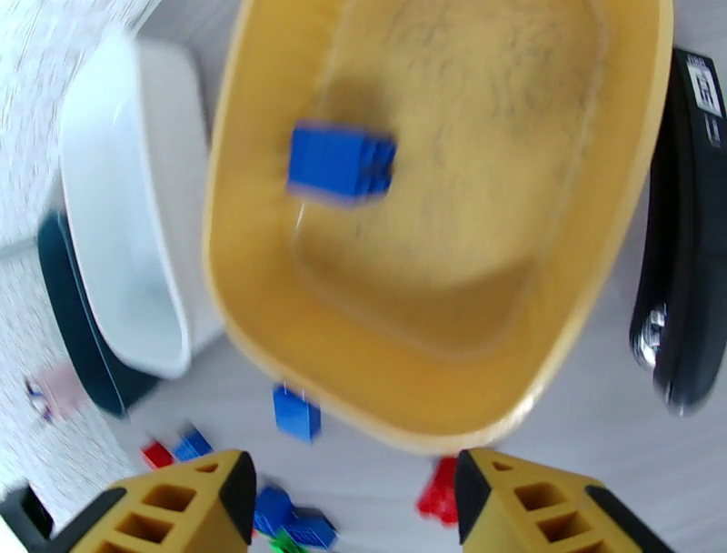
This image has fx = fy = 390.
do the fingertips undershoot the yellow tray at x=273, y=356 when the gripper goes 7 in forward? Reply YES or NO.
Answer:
NO
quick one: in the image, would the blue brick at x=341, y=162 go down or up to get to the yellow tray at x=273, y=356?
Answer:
down
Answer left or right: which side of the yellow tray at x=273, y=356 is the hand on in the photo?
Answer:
right
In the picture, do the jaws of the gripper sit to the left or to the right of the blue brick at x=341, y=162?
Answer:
right
